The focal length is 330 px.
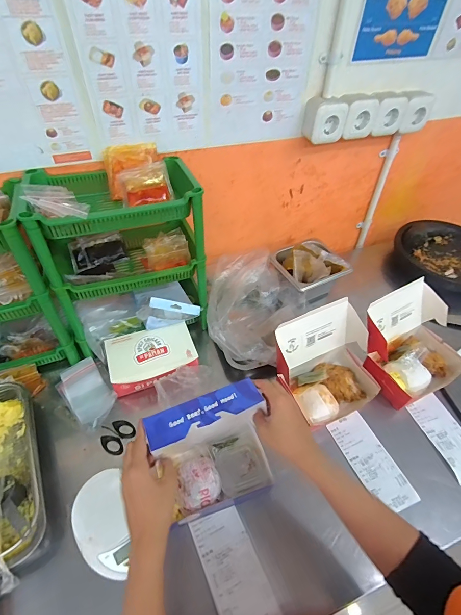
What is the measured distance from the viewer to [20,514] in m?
0.504

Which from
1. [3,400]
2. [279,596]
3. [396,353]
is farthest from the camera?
[396,353]

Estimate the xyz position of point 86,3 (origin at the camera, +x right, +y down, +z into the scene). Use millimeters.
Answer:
(-217, -460, 492)

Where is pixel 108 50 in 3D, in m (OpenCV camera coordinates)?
(-0.201, -0.425, 0.539)

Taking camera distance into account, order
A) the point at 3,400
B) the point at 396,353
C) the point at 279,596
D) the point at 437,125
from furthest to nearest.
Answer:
the point at 437,125 > the point at 396,353 > the point at 3,400 > the point at 279,596

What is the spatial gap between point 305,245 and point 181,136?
37.5 centimetres

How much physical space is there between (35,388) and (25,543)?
288mm

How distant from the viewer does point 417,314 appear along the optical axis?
0.734 metres

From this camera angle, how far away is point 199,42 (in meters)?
0.575

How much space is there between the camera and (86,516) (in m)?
0.505

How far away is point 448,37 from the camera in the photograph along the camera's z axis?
0.742 meters

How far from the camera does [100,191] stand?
670 mm

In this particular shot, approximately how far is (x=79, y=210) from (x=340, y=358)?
23.93 inches

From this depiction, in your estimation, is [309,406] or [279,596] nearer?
[279,596]

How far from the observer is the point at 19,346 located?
2.315 ft

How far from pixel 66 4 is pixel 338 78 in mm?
529

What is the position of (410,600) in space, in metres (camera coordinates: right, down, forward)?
(0.206, 0.336, 0.372)

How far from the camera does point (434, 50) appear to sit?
2.474 ft

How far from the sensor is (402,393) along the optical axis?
0.650m

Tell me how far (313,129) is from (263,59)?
0.566ft

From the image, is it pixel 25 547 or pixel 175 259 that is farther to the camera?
pixel 175 259

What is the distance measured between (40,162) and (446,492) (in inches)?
37.61
